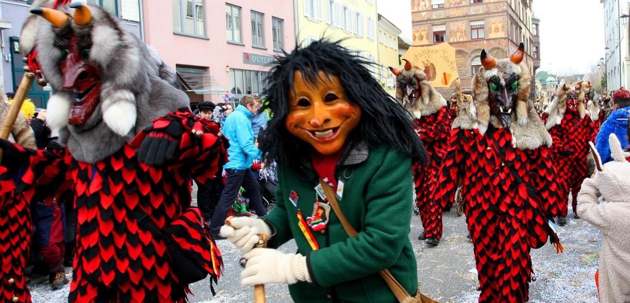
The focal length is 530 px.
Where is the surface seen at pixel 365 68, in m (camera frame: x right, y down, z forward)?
(0.21, -0.33, 2.15)

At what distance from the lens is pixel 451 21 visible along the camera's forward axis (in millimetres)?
42094

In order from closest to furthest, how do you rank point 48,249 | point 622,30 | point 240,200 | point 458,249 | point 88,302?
point 88,302 < point 48,249 < point 458,249 < point 240,200 < point 622,30

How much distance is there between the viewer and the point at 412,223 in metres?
7.78

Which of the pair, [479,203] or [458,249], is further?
[458,249]

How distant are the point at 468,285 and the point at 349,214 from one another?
3.27 m

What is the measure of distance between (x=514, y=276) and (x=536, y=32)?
272 ft

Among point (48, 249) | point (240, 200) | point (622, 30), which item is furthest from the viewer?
point (622, 30)

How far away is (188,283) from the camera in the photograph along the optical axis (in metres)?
2.75

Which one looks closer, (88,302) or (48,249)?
(88,302)

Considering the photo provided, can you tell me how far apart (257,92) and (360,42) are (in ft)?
39.1

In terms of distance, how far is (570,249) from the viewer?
6.04 metres

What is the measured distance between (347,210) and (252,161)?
17.4 feet

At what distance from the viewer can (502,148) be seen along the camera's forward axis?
162 inches

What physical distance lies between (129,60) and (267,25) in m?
19.4

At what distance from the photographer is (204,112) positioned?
342 inches

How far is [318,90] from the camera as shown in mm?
2064

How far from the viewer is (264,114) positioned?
9422 millimetres

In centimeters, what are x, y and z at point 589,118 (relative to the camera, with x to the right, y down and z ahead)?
(386, -46, 750)

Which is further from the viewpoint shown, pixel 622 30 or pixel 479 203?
pixel 622 30

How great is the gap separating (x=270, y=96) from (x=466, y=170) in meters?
2.52

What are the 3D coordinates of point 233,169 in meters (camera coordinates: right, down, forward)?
(-1.10, 0.24, 7.13)

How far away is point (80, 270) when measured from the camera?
2.61 metres
